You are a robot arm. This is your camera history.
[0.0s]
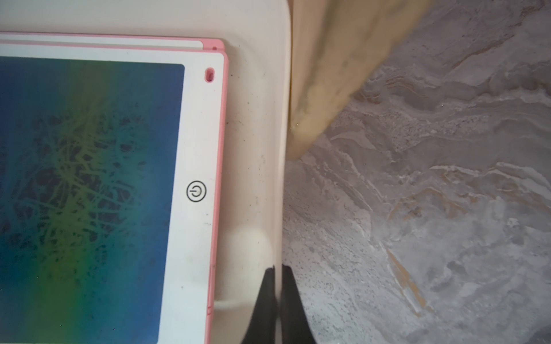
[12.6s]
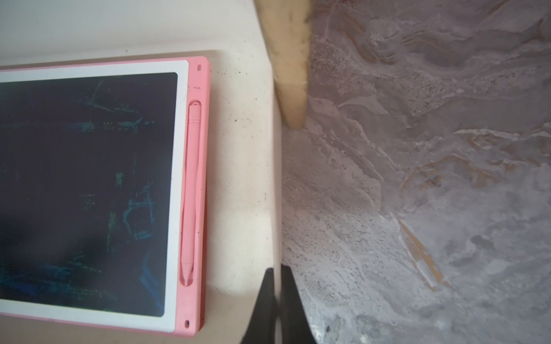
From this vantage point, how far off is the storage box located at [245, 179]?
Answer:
15.7 cm.
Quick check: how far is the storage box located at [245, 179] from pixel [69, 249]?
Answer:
13.8 cm.
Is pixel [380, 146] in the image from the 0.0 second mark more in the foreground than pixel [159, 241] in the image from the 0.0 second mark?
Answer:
No.
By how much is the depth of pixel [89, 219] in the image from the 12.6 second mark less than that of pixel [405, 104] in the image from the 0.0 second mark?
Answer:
2.4 cm.
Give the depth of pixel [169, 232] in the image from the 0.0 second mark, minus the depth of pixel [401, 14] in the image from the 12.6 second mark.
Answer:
-3.8 cm.
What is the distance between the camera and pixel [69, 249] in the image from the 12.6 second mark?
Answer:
14.2 cm.
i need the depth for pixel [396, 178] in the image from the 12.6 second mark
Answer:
14.7 cm.
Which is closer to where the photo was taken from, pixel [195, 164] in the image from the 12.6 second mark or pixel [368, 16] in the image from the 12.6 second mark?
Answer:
Pixel [195, 164] in the image from the 12.6 second mark.
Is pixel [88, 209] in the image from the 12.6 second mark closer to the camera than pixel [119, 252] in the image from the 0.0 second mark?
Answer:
No.
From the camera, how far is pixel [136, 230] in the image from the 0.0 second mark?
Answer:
11.5 cm.
